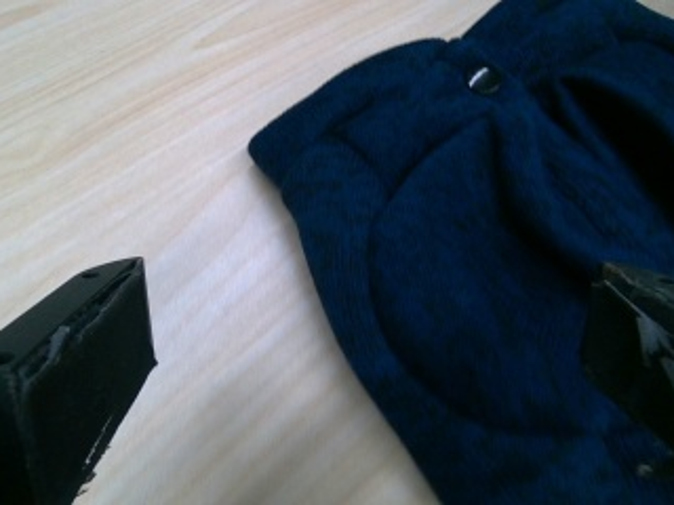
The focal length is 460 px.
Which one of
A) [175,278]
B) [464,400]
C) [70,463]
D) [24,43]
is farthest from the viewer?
[24,43]

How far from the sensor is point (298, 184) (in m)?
0.14

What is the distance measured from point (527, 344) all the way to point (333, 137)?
85mm

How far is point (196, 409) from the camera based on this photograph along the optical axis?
4.98 inches

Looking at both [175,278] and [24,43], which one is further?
[24,43]

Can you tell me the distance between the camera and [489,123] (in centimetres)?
14.8

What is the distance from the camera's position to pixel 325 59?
0.19 m

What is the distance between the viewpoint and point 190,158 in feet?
0.53

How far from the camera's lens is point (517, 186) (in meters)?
0.13

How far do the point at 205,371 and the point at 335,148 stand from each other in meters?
0.08

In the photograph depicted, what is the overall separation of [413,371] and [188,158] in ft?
0.35

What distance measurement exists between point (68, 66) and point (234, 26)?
68 millimetres

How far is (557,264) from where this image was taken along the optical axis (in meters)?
0.12

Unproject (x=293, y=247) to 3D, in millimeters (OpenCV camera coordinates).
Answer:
(-14, -2, 151)

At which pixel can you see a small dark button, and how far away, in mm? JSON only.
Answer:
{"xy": [485, 81], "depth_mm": 162}

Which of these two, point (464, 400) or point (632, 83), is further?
point (632, 83)

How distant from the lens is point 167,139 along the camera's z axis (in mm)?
163

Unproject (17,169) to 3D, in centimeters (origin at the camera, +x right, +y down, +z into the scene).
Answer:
(-10.9, -2.8, 15.1)
